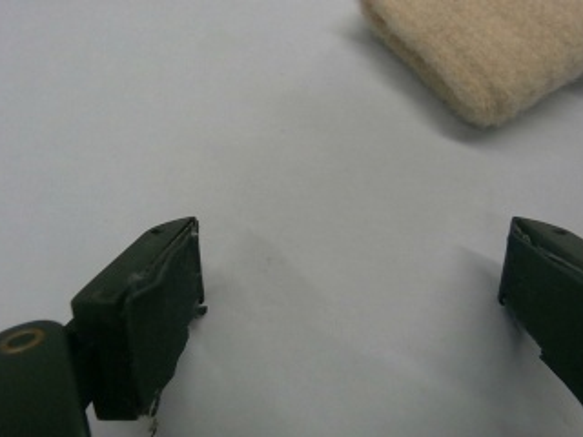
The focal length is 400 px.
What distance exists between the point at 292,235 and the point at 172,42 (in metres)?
0.097

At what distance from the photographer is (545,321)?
0.234 ft

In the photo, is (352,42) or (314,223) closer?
(314,223)

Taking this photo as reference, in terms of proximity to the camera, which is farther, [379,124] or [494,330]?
[379,124]

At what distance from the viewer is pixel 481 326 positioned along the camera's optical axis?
0.098 meters

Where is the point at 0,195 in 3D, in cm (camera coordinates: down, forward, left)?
(-0.7, 12.6, 8.8)

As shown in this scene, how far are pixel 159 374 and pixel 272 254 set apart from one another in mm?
48

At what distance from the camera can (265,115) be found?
13.5 centimetres

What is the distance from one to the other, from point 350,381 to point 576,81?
0.433 feet

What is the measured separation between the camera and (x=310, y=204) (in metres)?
0.118

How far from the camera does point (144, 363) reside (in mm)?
65

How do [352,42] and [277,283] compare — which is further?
[352,42]

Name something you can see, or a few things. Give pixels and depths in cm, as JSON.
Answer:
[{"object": "cream glove", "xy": [516, 50], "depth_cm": 11.4}]

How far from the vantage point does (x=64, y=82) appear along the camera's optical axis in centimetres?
14.8

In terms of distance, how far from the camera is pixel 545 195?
0.115 meters

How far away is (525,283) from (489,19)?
0.089m

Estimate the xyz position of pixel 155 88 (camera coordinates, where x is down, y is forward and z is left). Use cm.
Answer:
(-4.7, 14.5, 4.8)

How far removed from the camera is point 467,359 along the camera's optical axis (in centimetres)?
9.4
